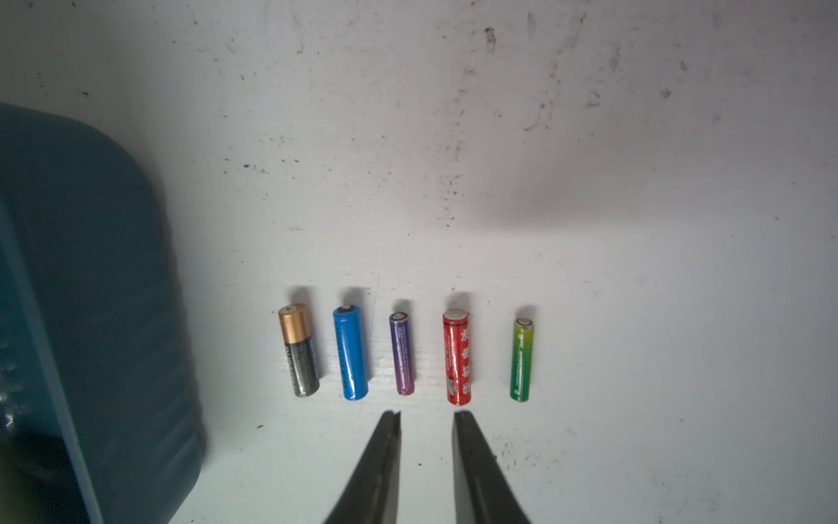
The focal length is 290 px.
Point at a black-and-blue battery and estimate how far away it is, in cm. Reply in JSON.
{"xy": [347, 313], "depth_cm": 15.2}
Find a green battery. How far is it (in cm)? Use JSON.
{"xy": [522, 343], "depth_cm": 15.2}
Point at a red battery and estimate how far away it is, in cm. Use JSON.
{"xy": [455, 319], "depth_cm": 14.8}
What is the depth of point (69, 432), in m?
0.110
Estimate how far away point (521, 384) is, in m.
0.158
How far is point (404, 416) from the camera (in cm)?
17.7
